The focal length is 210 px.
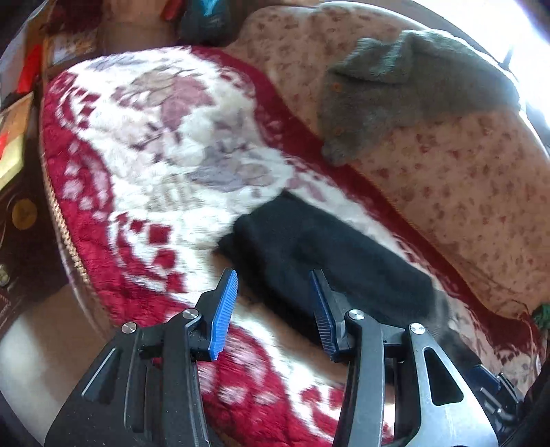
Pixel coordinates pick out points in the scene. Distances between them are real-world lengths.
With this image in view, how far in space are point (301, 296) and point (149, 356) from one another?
0.131 m

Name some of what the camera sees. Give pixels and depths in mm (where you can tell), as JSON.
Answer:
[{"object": "black pants", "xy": [327, 261], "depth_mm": 194}, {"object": "grey knitted garment", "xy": [395, 96], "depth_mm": 356}, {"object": "cream bedspread", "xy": [463, 179]}, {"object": "plush blanket", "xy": [154, 154], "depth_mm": 257}]

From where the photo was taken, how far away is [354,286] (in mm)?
190

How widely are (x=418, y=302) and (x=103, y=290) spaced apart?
339mm

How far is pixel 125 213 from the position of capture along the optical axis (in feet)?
0.685

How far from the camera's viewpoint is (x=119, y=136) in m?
0.211

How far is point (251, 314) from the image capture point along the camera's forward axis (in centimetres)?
17.6

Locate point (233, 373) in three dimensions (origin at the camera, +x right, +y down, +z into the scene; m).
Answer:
(-0.031, 0.121, 0.139)

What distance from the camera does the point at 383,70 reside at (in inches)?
13.28

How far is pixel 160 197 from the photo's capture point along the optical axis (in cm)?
23.6

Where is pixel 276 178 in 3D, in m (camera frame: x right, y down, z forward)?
(0.006, -0.074, 0.329)

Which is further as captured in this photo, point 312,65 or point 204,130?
point 312,65

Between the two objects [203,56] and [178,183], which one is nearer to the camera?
[178,183]

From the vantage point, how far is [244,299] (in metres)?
0.184

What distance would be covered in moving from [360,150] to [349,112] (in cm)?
9.2

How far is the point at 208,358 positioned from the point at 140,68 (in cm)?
45.5

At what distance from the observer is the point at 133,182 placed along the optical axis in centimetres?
23.4
